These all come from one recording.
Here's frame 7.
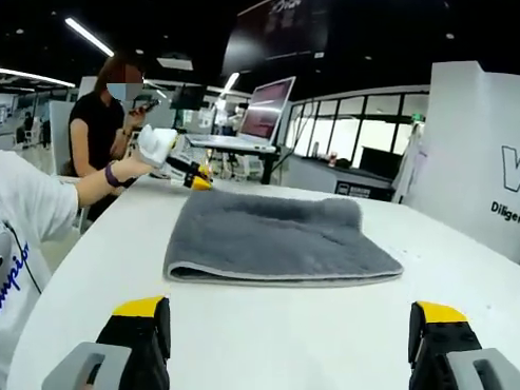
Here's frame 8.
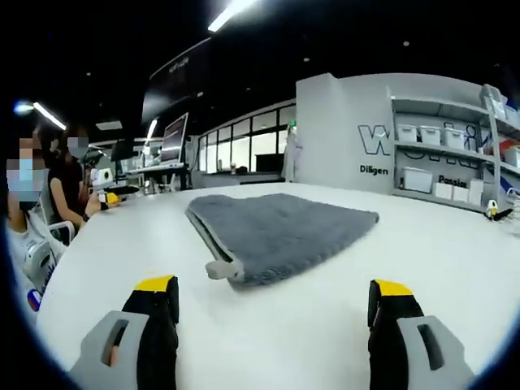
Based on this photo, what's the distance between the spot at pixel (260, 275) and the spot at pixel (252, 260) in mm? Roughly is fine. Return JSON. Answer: {"answer_mm": 20}
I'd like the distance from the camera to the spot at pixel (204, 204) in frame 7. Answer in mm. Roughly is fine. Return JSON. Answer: {"answer_mm": 415}
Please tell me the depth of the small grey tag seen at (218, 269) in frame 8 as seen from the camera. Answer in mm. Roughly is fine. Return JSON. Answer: {"answer_mm": 110}
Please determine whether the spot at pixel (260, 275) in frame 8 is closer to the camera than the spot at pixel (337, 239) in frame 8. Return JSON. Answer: {"answer": true}
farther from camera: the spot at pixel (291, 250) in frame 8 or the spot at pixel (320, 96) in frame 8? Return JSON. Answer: {"answer": "spot at pixel (320, 96) in frame 8"}
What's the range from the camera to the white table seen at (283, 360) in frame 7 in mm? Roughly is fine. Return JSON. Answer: {"answer_mm": 144}
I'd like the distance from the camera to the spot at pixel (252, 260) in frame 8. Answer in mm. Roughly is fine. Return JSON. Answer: {"answer_mm": 155}
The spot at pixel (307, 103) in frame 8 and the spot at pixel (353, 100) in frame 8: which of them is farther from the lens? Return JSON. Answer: {"answer": "spot at pixel (307, 103) in frame 8"}
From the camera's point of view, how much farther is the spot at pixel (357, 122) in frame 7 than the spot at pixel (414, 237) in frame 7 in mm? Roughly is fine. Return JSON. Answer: {"answer_mm": 4026}
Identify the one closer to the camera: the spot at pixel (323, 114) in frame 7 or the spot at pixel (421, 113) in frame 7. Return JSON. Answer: {"answer": "spot at pixel (421, 113) in frame 7"}
